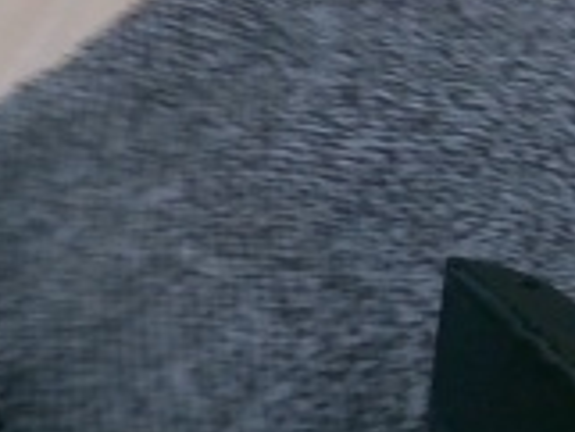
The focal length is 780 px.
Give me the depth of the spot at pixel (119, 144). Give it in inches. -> Approximately 6.1 in.
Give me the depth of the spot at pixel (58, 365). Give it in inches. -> Approximately 4.6 in.
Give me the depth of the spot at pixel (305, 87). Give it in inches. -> Approximately 6.7 in.
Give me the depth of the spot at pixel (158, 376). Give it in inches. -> Approximately 4.6 in.
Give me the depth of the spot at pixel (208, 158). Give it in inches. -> Approximately 6.1 in.
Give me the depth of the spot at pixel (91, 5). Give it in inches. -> Approximately 7.0 in.
